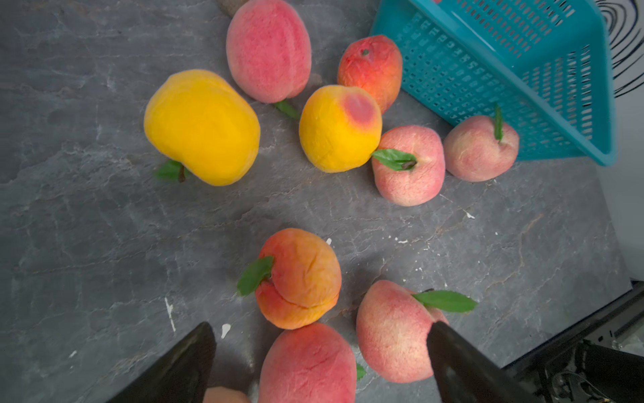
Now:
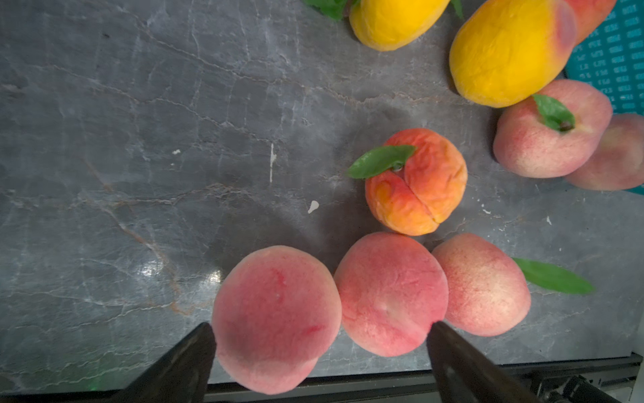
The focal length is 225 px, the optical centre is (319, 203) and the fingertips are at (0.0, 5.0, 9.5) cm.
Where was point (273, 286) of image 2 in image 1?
out of view
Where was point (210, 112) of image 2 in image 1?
[97, 303]
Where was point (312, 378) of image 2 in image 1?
out of view
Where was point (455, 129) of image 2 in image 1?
[339, 193]
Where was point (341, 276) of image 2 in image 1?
[259, 396]
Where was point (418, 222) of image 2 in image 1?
[299, 317]
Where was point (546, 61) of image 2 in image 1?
[360, 136]
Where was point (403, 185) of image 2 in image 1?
[274, 293]
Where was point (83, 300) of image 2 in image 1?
out of view
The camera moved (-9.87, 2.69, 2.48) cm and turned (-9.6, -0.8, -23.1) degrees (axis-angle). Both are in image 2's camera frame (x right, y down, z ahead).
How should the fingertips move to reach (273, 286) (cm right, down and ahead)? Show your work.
Same point in image 1: out of view, so can't triangulate
Depth by eye ≈ 10.9 cm
Right of the camera ≈ -2.2 cm
Down from the camera ≈ 3.7 cm
Offset = (right, down, depth) − fingertips = (-2.2, 3.7, 10.9) − (0.0, 5.0, 9.5) = (-2.2, -1.3, 1.4) cm
Between the fingers? no
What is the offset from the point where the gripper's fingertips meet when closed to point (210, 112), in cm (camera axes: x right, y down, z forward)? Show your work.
Same point in image 1: (97, 303)
Lens distortion: small
Corrected for the turn = (97, 303) rotated by (9.6, 0.8, 23.1) degrees = (95, 172)
Disparity in x = 95 − 210 = -115 px
Pixels from centre = 95 − 319 = -224 px
Depth = (focal length × move right − pixels from centre × move ahead) / disparity = (225 × (-9.87) − (-224) × 2.48) / (-115) = (-2220.75 − (-555.52)) / (-115) = -1665.23 / (-115) = 14.5 cm
Right of the camera ≈ -7.0 cm
Down from the camera ≈ -5.5 cm
Offset = (right, down, depth) − fingertips = (-7.0, -5.5, 14.5) − (0.0, 5.0, 9.5) = (-7.0, -10.5, 5.0) cm
Between the fingers? no
